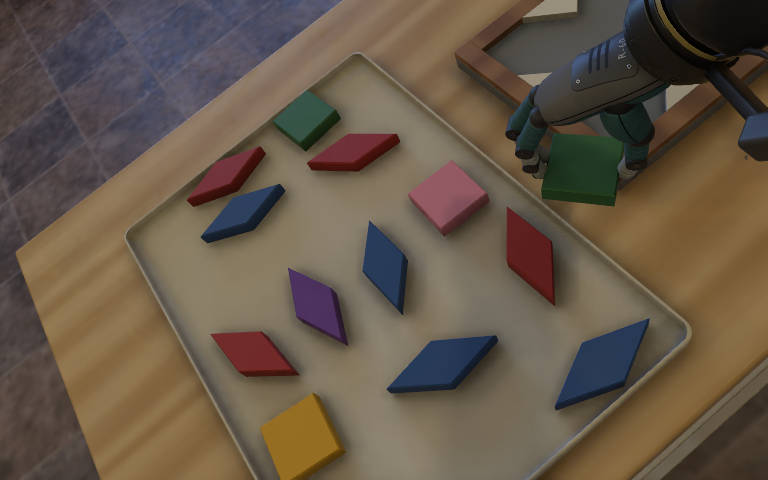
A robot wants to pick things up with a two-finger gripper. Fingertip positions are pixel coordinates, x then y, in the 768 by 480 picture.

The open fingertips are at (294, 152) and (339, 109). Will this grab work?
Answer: Yes

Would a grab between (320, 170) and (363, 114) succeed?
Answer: No

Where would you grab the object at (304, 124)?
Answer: [[283, 147], [333, 101]]

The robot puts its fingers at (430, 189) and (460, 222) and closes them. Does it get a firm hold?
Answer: No

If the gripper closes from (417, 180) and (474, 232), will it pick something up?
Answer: Yes

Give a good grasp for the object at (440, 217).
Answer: [[417, 227], [481, 177]]

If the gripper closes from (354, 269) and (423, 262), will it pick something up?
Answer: Yes

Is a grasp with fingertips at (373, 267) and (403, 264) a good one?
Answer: No

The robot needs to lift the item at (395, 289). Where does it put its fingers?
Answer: [[356, 271], [420, 269]]

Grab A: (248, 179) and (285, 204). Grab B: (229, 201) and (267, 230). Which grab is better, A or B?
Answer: B

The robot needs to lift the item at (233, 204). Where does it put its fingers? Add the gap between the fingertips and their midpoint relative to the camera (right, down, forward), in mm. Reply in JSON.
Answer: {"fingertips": [[217, 212], [256, 243]], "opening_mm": 66, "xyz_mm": [-146, -12, 609]}

